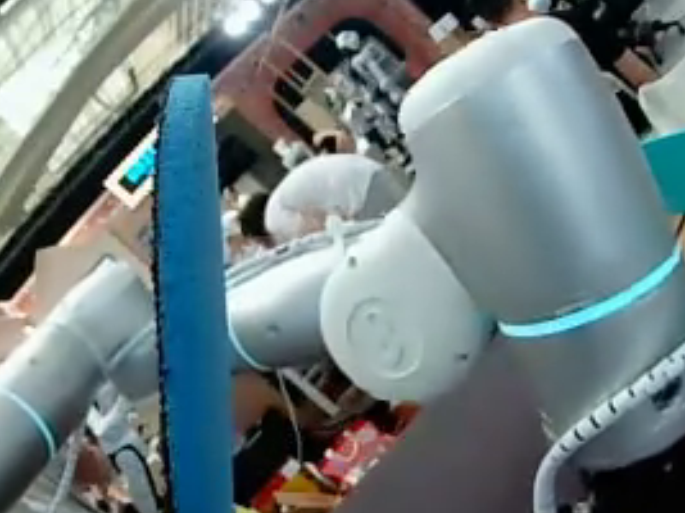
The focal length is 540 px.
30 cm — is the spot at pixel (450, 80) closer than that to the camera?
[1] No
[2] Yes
[2] Yes
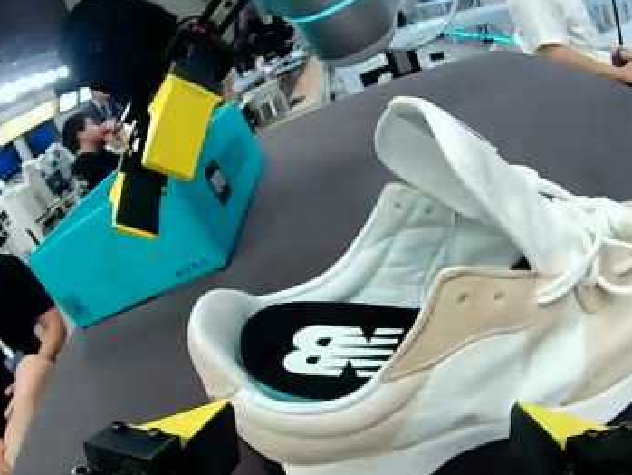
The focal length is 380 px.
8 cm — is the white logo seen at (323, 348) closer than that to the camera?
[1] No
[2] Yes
[1] No
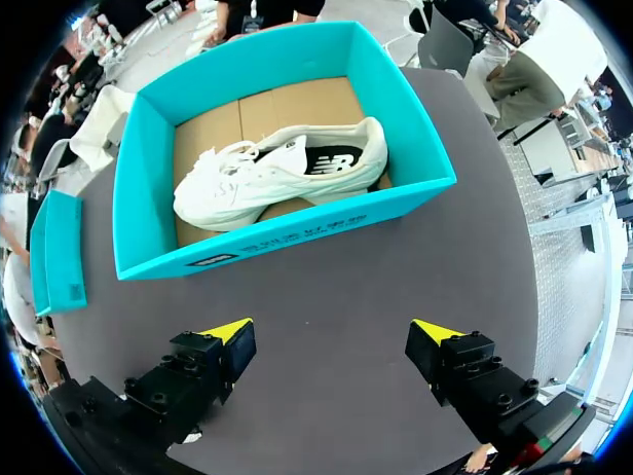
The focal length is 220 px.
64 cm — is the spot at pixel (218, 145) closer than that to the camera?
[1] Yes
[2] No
[1] Yes
